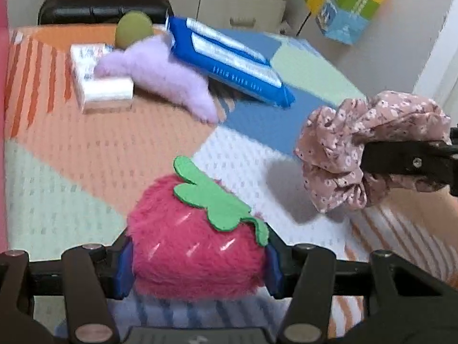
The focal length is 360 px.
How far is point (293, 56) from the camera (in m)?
0.43
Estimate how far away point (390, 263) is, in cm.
8.7
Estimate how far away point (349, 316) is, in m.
0.17
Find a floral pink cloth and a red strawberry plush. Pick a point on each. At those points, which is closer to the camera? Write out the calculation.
Floral pink cloth: at (333, 138), depth ≈ 17.9 cm
Red strawberry plush: at (200, 243), depth ≈ 12.6 cm
Compare the depths: 12.6 < 17.9
Closer: red strawberry plush
